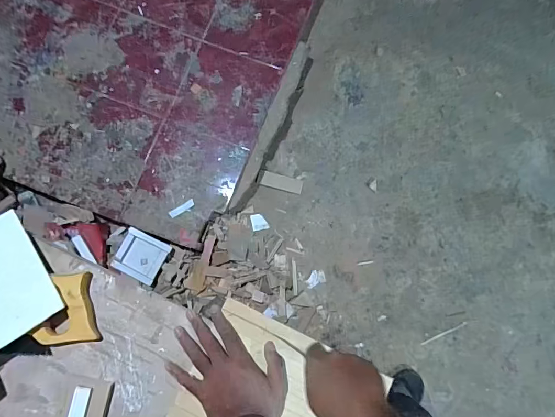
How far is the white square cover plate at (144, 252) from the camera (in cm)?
114.4
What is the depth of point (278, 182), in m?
1.248
